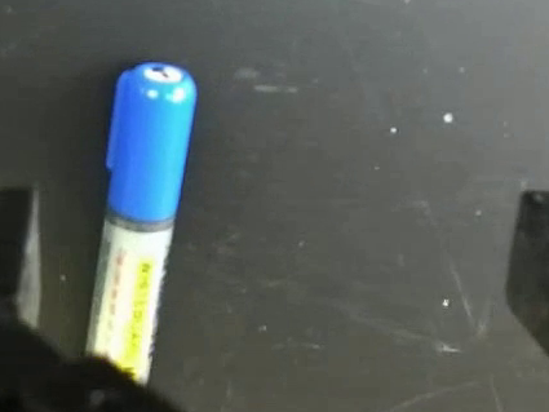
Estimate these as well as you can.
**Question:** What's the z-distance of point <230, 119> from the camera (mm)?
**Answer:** About 247 mm.

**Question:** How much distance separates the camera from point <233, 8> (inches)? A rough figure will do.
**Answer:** About 9 in.

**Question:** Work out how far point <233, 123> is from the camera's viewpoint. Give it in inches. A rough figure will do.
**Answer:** About 10 in.

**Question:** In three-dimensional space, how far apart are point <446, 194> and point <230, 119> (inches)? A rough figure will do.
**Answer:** About 3 in.

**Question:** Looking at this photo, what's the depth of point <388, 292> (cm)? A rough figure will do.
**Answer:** About 29 cm.

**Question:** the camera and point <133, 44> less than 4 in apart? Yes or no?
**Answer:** No.

